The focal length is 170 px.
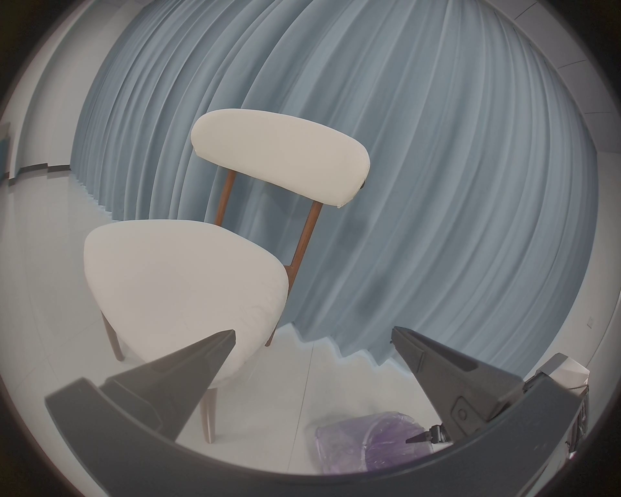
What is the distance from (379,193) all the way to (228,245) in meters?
0.476

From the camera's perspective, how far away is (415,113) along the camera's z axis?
41.4 cm

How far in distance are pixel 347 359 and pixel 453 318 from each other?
55.2 cm

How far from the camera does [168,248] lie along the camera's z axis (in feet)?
0.847

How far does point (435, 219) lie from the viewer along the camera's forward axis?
1.613 ft

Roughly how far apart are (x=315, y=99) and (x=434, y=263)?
30.90 inches

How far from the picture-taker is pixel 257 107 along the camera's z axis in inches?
18.80

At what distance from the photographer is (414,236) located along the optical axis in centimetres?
54.9

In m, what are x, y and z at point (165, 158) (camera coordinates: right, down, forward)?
(-0.673, -0.420, 0.569)

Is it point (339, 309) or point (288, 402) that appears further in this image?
point (339, 309)

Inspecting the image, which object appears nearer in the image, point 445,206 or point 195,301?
point 195,301

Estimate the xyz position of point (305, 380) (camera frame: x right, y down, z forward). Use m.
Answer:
(-0.018, 0.516, 0.556)

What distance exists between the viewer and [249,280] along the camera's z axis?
0.288m

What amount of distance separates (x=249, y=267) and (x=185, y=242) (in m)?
0.150

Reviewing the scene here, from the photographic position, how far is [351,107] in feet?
1.504

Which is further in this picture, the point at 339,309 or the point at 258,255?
the point at 339,309

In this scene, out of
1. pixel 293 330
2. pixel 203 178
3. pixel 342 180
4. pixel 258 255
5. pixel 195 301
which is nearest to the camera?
pixel 195 301

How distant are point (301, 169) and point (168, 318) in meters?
0.365

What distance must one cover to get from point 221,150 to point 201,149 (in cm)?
6.4

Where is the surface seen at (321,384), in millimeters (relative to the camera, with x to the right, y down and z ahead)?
(47, 544, 560)

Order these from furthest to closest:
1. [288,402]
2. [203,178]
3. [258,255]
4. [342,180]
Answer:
[203,178], [288,402], [258,255], [342,180]

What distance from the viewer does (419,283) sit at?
0.646 m

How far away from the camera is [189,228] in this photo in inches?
14.14
